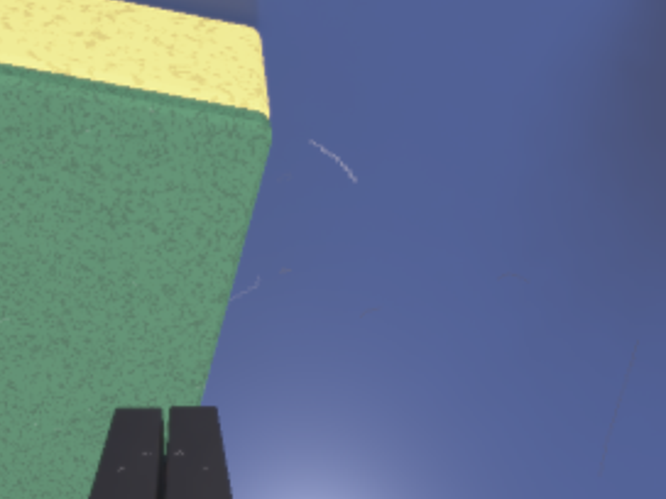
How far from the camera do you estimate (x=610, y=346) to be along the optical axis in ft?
0.896

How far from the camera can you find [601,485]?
29.7cm

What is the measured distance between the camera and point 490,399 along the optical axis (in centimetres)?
27.9

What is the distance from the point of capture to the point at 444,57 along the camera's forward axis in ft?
0.755

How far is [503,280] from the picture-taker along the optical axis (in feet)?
0.854

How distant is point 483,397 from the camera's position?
27.8 cm

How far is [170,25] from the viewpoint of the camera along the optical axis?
0.695 ft

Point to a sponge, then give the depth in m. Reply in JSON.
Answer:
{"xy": [50, 233], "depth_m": 0.197}
